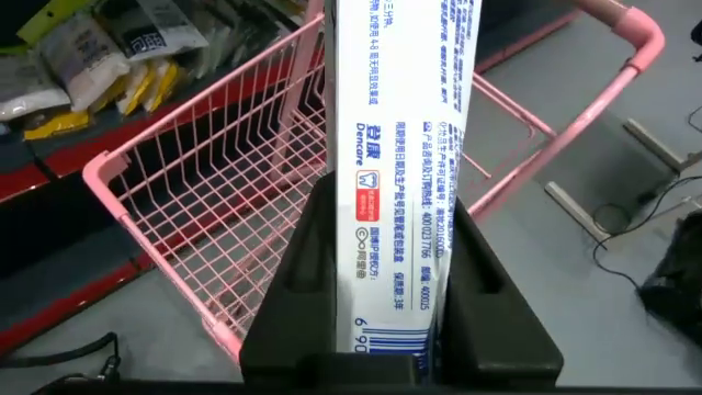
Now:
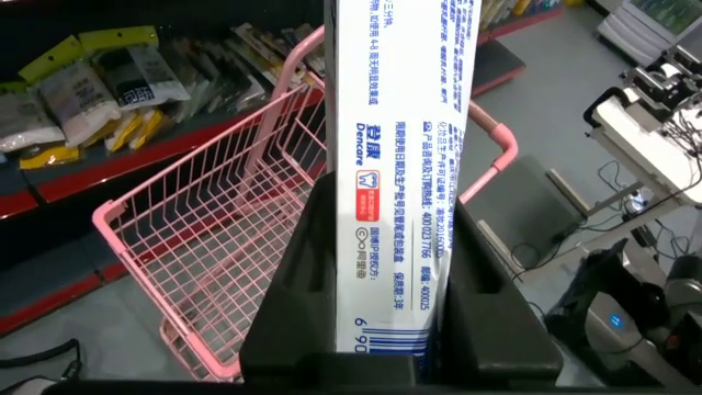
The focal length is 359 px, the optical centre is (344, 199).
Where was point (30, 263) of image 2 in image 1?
[62, 253]
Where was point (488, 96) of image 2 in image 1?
[546, 41]
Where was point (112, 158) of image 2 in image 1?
[126, 123]
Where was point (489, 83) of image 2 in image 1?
[547, 28]
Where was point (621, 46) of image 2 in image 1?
out of view
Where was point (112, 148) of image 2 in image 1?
[125, 111]
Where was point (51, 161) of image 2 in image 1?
[57, 130]
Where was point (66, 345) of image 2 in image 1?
[103, 339]
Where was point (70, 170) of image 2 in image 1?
[80, 139]
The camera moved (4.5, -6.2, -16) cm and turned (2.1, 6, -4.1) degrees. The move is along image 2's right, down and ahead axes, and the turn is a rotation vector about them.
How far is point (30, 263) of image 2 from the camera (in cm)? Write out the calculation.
In image 1: (62, 253)
Lens distortion: small
Without the rotation = (62, 253) rotated by (-2.1, -6, 4.1) degrees = (-10, 249)
Shift in x = -10 - 30 = -40 px
Pixels from centre = -10 - 344 = -354 px
Depth = (focal length * move right - pixels from centre * move ahead) / shift = (359 * 4.5 - (-354) * (-16)) / (-40) = (1615.5 - 5664) / (-40) = -4048.5 / (-40) = 101.2 cm
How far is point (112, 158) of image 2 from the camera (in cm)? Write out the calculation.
In image 1: (126, 123)
Lens distortion: small
Without the rotation = (126, 123) rotated by (-2.1, -6, 4.1) degrees = (79, 114)
Shift in y = 114 - 158 = -44 px
Pixels from centre = 114 - 199 = -85 px
Depth = (focal length * move down - pixels from centre * move ahead) / shift = (359 * (-6.2) - (-85) * (-16)) / (-44) = (-2225.8 - 1360) / (-44) = -3585.8 / (-44) = 81.5 cm
